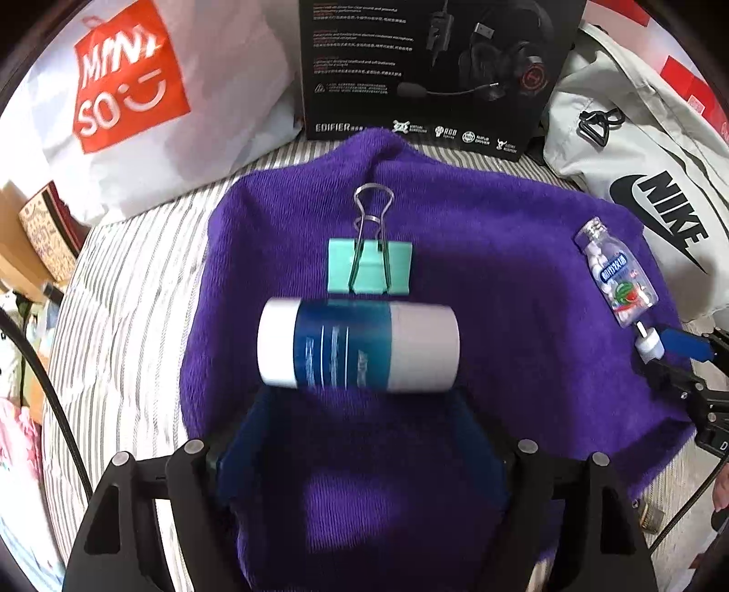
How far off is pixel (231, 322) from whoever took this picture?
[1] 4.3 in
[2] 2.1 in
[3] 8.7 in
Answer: [1]
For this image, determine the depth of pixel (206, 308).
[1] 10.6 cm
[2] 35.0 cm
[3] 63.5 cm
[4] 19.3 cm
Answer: [1]
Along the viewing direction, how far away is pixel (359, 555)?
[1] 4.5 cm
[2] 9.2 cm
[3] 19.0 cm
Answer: [2]
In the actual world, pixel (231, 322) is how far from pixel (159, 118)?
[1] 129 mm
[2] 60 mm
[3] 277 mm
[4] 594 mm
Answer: [1]
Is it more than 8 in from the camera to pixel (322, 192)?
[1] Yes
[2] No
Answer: [2]
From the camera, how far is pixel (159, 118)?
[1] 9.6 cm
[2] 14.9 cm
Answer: [1]
